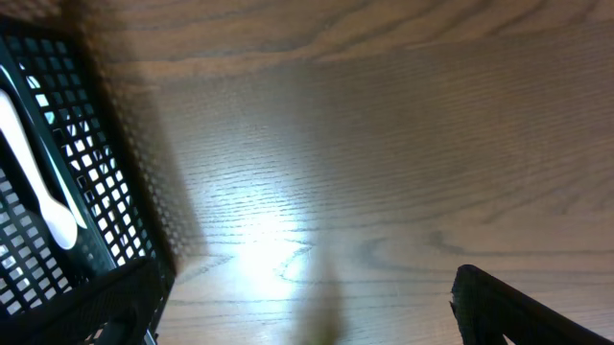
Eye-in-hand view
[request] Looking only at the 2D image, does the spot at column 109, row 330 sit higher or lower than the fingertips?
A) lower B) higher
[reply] A) lower
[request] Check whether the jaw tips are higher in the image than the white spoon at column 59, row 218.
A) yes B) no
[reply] B) no
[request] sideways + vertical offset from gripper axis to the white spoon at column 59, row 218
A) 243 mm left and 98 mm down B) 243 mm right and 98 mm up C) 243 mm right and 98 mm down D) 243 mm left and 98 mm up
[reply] A) 243 mm left and 98 mm down
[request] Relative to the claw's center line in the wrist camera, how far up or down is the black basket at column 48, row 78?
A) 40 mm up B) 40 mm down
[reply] A) 40 mm up
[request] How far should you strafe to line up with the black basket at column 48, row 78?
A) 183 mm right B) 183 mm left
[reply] B) 183 mm left
